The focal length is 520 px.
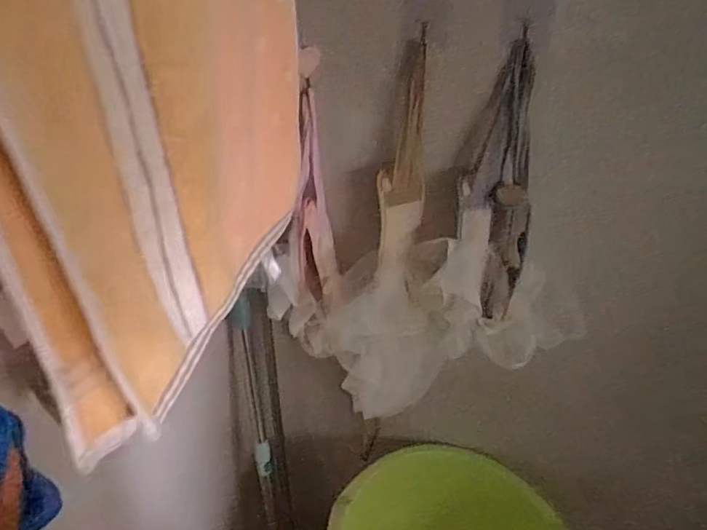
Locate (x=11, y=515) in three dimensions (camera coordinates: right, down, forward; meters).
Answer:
(-0.256, 0.187, 0.390)

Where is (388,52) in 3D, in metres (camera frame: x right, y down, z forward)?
(0.046, -0.280, 0.687)

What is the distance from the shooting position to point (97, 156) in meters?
0.253

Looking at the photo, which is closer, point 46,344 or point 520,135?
point 46,344

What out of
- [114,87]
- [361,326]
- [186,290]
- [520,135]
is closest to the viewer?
[114,87]

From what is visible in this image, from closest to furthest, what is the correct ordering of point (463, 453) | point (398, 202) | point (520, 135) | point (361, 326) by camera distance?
point (520, 135) → point (398, 202) → point (361, 326) → point (463, 453)

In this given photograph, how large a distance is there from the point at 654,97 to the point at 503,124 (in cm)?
18.0

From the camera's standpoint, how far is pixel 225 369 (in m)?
0.907

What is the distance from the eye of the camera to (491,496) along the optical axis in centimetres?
96.1

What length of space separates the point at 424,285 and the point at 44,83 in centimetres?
60.3

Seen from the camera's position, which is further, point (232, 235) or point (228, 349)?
point (228, 349)

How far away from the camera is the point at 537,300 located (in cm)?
71.4

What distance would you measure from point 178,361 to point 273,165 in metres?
0.212

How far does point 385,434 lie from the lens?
105.9 cm

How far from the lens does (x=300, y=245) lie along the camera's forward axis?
0.785 m

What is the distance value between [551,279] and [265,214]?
387 millimetres

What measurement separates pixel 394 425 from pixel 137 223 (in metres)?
0.815

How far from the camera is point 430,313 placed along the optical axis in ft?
2.544

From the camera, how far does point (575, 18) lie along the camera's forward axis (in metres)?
0.545

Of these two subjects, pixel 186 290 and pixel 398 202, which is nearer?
pixel 186 290

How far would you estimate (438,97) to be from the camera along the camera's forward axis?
0.693 metres

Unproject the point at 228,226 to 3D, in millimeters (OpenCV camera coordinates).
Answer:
(-104, -32, 433)

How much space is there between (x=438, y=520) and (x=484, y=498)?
135mm
